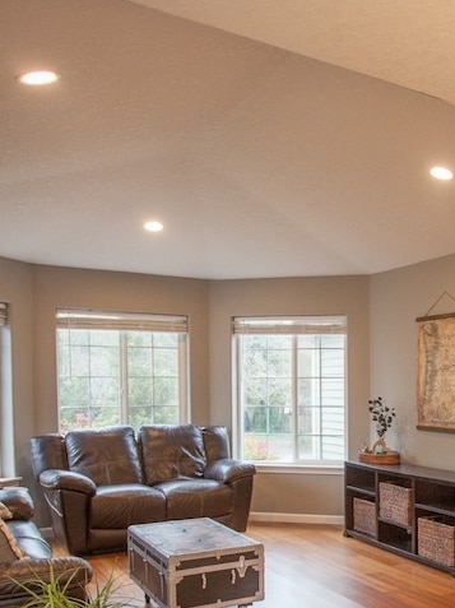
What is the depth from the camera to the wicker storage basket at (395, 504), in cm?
440.2
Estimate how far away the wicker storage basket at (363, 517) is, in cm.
474.6
